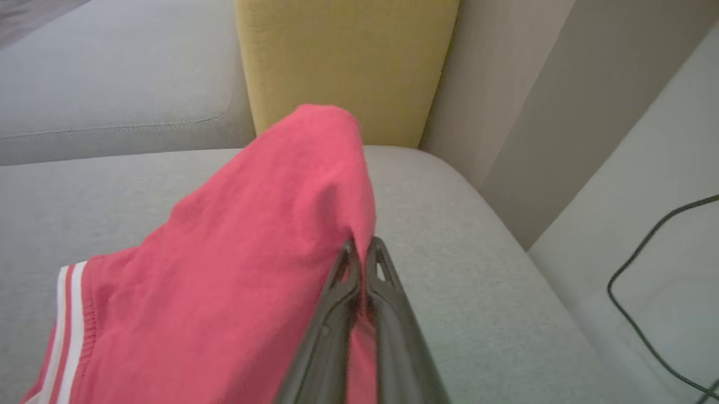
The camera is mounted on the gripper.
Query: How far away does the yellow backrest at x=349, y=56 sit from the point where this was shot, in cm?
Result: 38.1
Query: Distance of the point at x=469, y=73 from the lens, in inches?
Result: 15.9
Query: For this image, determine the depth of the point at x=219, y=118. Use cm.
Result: 48.2
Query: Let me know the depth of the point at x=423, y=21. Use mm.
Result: 375
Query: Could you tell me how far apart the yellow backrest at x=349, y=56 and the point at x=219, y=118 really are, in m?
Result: 0.257
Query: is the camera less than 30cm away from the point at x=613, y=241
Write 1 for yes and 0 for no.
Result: 0
